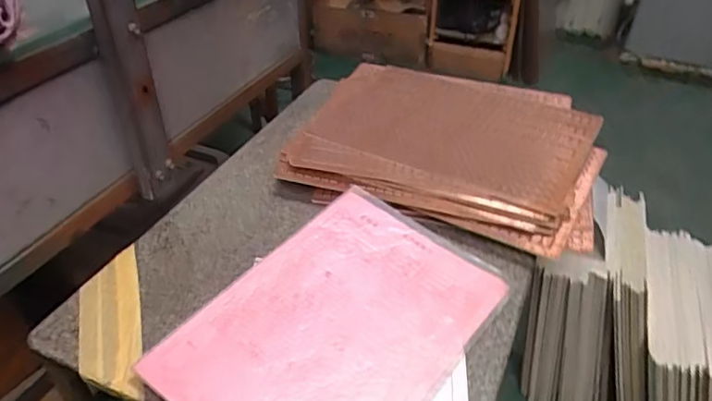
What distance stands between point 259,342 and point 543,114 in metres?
0.503

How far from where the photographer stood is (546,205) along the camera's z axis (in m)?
0.601

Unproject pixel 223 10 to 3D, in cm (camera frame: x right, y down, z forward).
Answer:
(-15.2, -21.8, 63.5)

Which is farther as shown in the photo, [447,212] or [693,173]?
[693,173]

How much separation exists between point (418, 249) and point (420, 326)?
0.331 feet

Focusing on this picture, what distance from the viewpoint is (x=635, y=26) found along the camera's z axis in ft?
6.800

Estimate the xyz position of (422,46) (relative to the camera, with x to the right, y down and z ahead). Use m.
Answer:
(0.247, -0.575, 2.071)

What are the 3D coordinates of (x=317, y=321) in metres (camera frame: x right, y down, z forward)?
(-0.036, 0.112, 0.516)

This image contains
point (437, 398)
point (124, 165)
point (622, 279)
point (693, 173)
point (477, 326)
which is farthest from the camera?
point (693, 173)

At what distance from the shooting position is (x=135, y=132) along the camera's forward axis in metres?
0.577

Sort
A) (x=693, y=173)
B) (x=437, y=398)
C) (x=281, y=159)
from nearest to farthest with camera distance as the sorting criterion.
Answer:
(x=437, y=398), (x=281, y=159), (x=693, y=173)

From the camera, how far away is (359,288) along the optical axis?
0.544 meters

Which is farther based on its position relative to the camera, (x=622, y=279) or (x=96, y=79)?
(x=622, y=279)

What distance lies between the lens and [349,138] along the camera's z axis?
679mm

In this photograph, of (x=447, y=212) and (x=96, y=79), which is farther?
(x=447, y=212)

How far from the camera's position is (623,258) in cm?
86.8

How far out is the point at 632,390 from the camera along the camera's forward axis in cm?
94.4

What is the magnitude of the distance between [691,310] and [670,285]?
55 mm

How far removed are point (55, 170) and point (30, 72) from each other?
10.3 centimetres

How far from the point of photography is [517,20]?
1.958 metres

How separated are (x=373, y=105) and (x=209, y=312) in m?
0.365

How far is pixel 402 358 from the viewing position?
19.16 inches

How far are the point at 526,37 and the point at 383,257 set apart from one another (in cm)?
174.2
